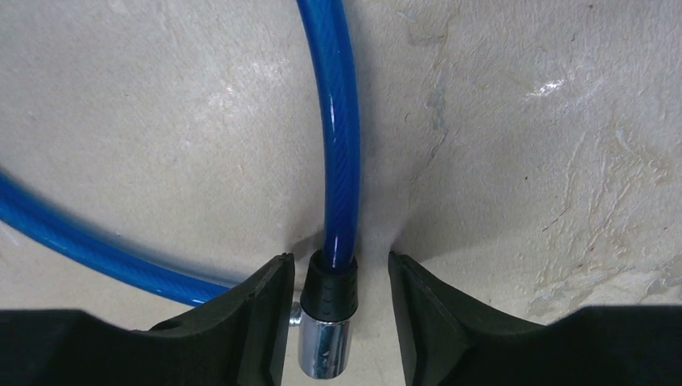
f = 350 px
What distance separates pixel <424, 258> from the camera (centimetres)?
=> That's 15.1 cm.
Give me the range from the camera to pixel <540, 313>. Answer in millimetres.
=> I'd say 161 mm.
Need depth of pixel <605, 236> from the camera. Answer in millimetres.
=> About 137 mm from the camera.
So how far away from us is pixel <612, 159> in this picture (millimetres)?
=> The depth is 122 mm.
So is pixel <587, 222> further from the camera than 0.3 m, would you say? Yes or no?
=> no
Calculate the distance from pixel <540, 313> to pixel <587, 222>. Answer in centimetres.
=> ~5.1 cm
